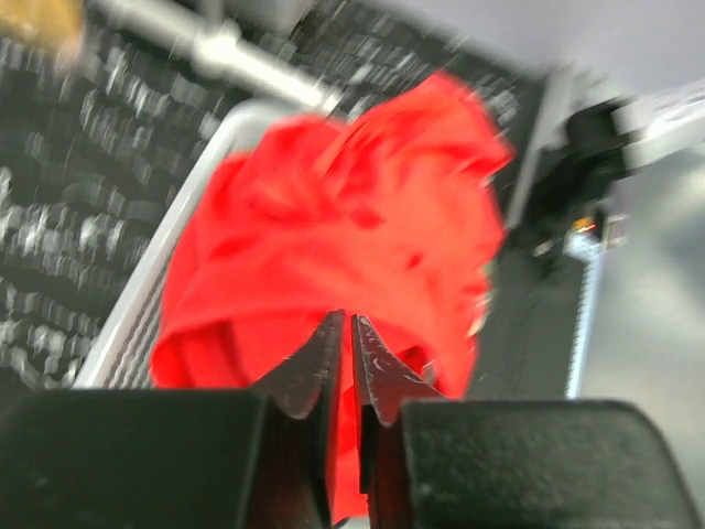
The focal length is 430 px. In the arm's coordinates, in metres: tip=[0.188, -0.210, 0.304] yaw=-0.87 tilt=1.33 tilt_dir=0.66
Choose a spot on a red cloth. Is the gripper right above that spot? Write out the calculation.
Red cloth: at (368, 217)
Going straight down, the gripper lands at: (297, 424)
Error right in the image ~ 0.023 m
Error up in the image ~ 0.093 m
Image right, in the arm's axes = (cos(yaw), sin(yaw)) = (cos(-0.87), sin(-0.87)) = (0.645, -0.764)
Image up, in the arm's axes = (-sin(yaw), cos(yaw)) = (0.764, 0.645)
Move = error right * image right + error up * image up = 0.023 * (0.645, -0.764) + 0.093 * (0.764, 0.645) = (0.086, 0.042) m
Goal = tip + move = (0.188, -0.210) + (0.086, 0.042) = (0.274, -0.168) m
Length of the move = sqrt(0.086**2 + 0.042**2) = 0.096 m
Lined up (within 0.02 m)? 0.096 >= 0.02, so no
